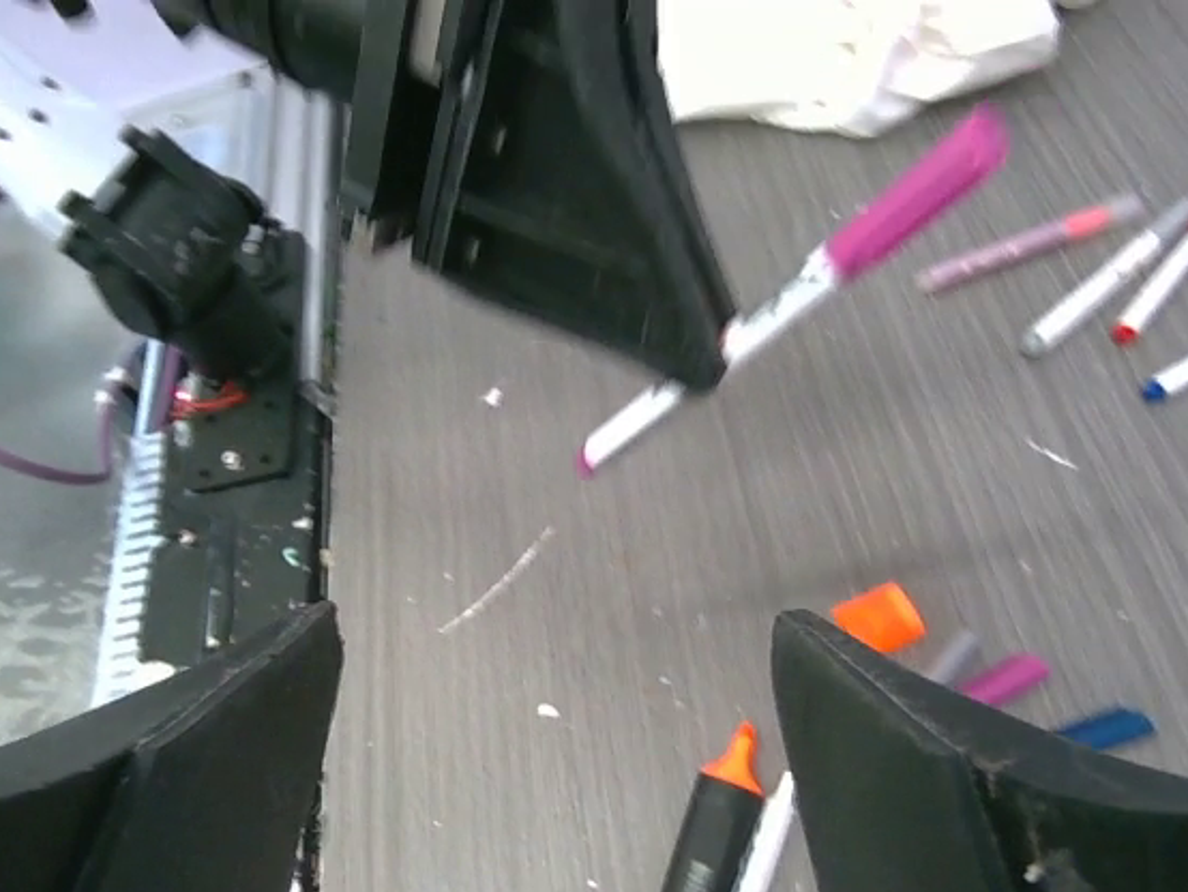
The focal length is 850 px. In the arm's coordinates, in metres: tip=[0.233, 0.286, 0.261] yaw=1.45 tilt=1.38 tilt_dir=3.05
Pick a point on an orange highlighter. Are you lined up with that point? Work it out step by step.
Orange highlighter: pixel (717, 824)
Spot straight below the gripper: (669, 835)
Error right in the image ≈ 0.021 m
Error up in the image ≈ 0.001 m
Image right, in the arm's axes = (cos(yaw), sin(yaw)) = (cos(1.45), sin(1.45)) = (0.121, 0.993)
Image up, in the arm's axes = (-sin(yaw), cos(yaw)) = (-0.993, 0.121)
Move = error right × image right + error up × image up = 0.021 × (0.121, 0.993) + 0.001 × (-0.993, 0.121) = (0.002, 0.021) m
New position = tip + move = (0.233, 0.286) + (0.002, 0.021) = (0.235, 0.307) m
Distance to move = √(0.002² + 0.021²) = 0.021 m
Lined up (within 0.02 m)? 0.021 ≥ 0.02, so no
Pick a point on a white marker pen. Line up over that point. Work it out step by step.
White marker pen: pixel (1088, 299)
Spot straight below the gripper: (669, 835)
Error right in the image ≈ 0.229 m
Error up in the image ≈ 0.244 m
Image right, in the arm's axes = (cos(yaw), sin(yaw)) = (cos(1.45), sin(1.45)) = (0.121, 0.993)
Image up, in the arm's axes = (-sin(yaw), cos(yaw)) = (-0.993, 0.121)
Move = error right × image right + error up × image up = 0.229 × (0.121, 0.993) + 0.244 × (-0.993, 0.121) = (-0.215, 0.257) m
New position = tip + move = (0.233, 0.286) + (-0.215, 0.257) = (0.018, 0.543) m
Distance to move = √((-0.215)² + 0.257²) = 0.335 m
Lined up to begin with (within 0.02 m)? 0.335 ≥ 0.02, so no
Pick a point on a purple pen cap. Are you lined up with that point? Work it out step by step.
Purple pen cap: pixel (1013, 676)
Spot straight below the gripper: (669, 835)
Error right in the image ≈ 0.148 m
Error up in the image ≈ 0.055 m
Image right, in the arm's axes = (cos(yaw), sin(yaw)) = (cos(1.45), sin(1.45)) = (0.121, 0.993)
Image up, in the arm's axes = (-sin(yaw), cos(yaw)) = (-0.993, 0.121)
Move = error right × image right + error up × image up = 0.148 × (0.121, 0.993) + 0.055 × (-0.993, 0.121) = (-0.037, 0.154) m
New position = tip + move = (0.233, 0.286) + (-0.037, 0.154) = (0.196, 0.440) m
Distance to move = √((-0.037)² + 0.154²) = 0.158 m
Lined up (within 0.02 m)? 0.158 ≥ 0.02, so no
